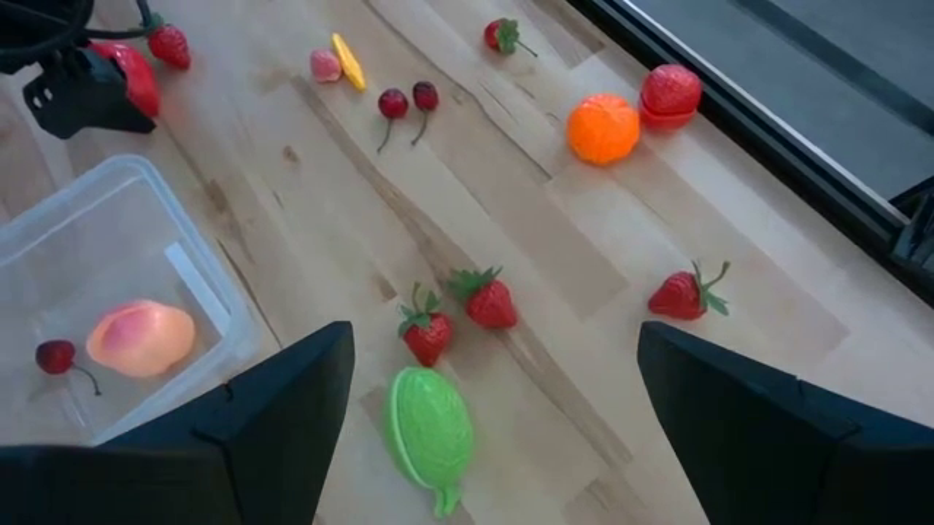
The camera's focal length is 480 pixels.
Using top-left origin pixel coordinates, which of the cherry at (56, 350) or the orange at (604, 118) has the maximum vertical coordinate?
The cherry.

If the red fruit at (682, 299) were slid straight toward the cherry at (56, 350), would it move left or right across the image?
Left.

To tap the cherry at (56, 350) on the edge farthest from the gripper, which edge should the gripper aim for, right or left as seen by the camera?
Left.

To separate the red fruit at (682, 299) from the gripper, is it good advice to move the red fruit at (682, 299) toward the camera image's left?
No.

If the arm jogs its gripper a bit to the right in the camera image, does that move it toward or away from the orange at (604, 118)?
Toward.

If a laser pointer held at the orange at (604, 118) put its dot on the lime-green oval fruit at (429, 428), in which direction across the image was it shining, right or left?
Left.

